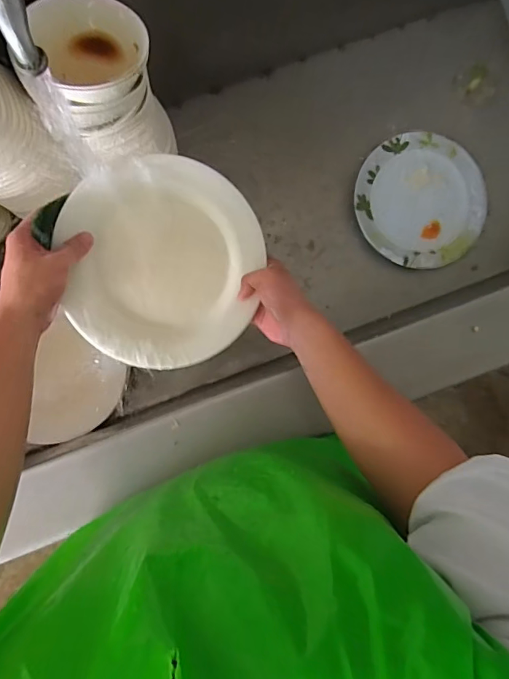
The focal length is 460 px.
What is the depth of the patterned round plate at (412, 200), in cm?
80.4
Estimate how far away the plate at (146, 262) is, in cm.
52.9
